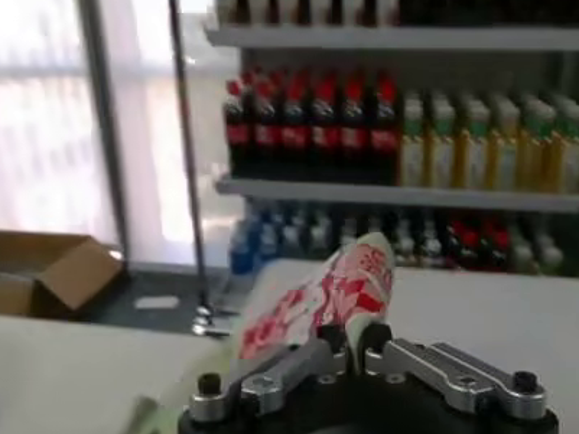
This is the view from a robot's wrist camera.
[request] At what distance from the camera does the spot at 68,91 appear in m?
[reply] 1.9 metres
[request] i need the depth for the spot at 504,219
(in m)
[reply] 1.2 metres
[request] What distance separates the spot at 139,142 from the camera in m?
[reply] 1.9 metres
